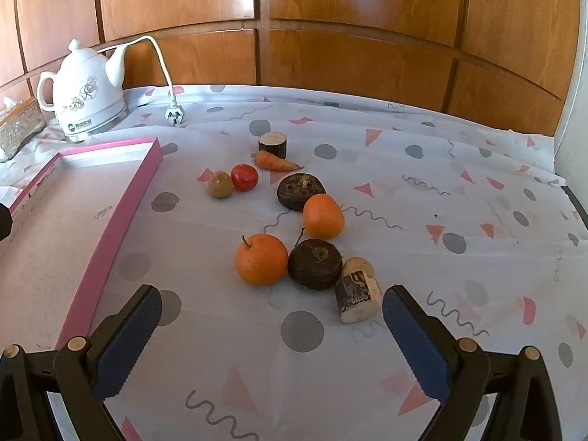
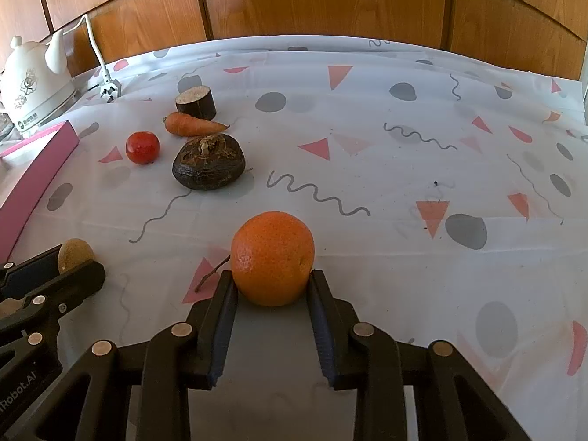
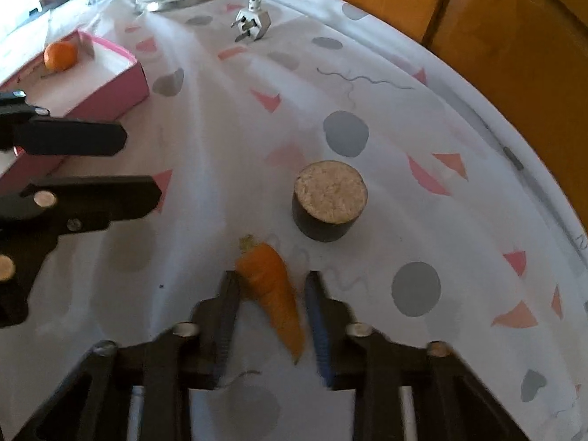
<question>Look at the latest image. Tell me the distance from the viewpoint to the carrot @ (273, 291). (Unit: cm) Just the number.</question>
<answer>11.4</answer>
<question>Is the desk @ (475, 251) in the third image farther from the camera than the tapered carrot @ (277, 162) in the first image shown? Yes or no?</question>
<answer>No.</answer>
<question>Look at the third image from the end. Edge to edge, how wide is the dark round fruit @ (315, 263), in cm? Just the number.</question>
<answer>4.1</answer>
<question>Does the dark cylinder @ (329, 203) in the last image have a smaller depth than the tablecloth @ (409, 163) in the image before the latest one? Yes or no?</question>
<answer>Yes.</answer>
